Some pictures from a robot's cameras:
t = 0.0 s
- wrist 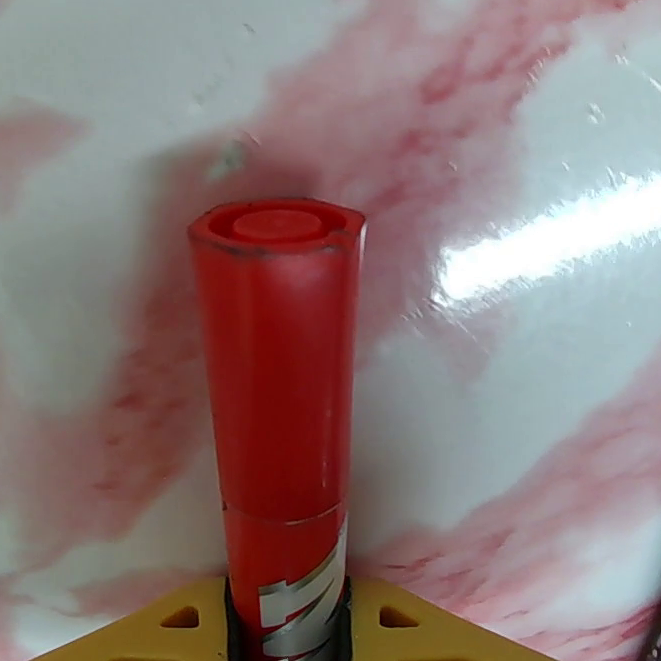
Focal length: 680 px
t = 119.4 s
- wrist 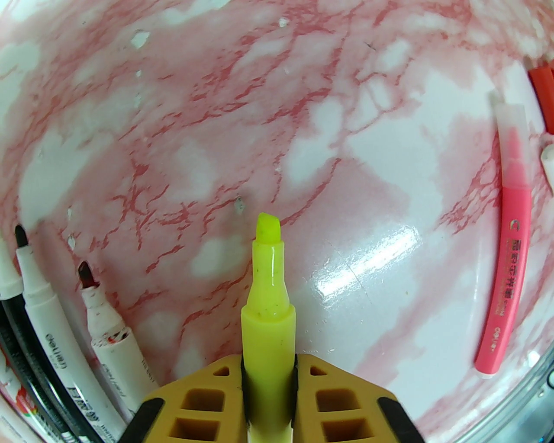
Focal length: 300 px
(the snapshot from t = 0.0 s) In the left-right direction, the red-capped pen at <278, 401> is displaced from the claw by 0.4 cm right.
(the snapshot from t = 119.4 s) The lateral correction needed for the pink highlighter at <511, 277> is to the right.
